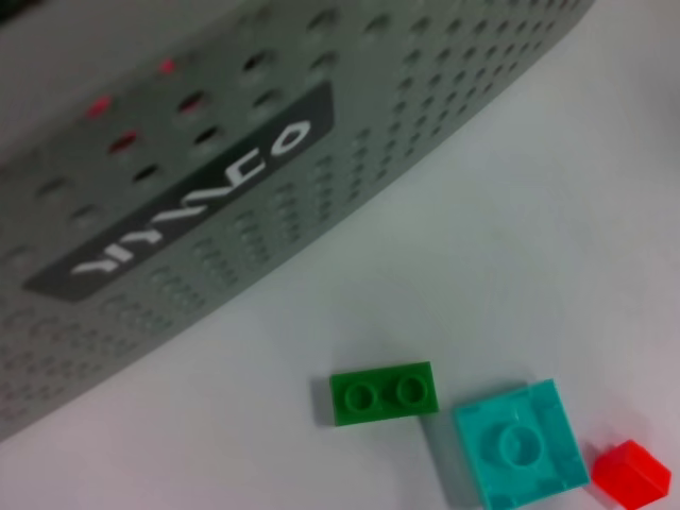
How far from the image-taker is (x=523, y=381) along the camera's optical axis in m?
0.206

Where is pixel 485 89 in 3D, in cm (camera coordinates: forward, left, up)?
(18.3, -4.3, 4.8)

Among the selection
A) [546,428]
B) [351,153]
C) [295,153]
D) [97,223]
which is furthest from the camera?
[546,428]

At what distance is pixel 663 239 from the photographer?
0.216m

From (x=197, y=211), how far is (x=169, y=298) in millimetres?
41

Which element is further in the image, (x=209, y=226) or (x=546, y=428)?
(x=546, y=428)

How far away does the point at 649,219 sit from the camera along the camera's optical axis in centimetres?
21.7

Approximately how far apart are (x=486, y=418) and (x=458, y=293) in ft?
0.131

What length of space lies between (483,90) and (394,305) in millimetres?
71

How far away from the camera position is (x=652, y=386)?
207 mm

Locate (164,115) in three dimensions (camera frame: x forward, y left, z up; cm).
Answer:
(8.2, 2.1, 1.8)

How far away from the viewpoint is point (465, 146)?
0.720 ft

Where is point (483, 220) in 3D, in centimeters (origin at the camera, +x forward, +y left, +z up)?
(21.5, -5.0, 1.3)

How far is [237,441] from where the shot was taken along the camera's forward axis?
0.201 meters

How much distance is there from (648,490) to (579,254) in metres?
0.074

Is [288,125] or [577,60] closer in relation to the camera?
[288,125]

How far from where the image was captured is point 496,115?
0.222 metres

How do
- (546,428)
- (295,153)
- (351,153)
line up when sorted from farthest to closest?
(546,428)
(351,153)
(295,153)

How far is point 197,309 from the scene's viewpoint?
6.89 inches

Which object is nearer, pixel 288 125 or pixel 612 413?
pixel 288 125

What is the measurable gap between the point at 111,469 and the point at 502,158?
0.159 metres

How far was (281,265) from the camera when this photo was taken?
211 mm
